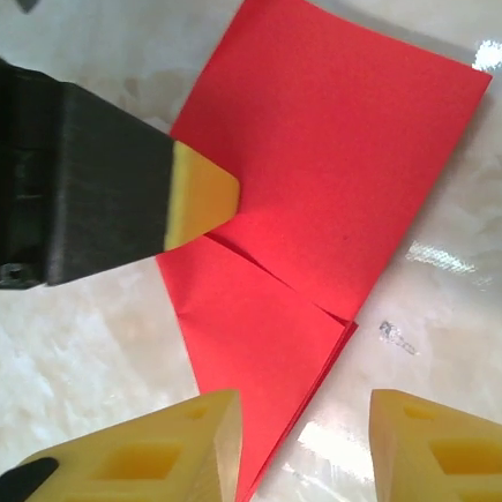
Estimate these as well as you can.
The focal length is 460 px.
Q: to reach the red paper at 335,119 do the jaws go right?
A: Yes
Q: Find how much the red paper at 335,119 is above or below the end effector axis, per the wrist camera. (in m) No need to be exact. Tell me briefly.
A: 0.04 m up.
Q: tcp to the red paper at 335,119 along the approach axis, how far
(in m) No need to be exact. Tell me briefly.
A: Still 0.11 m.
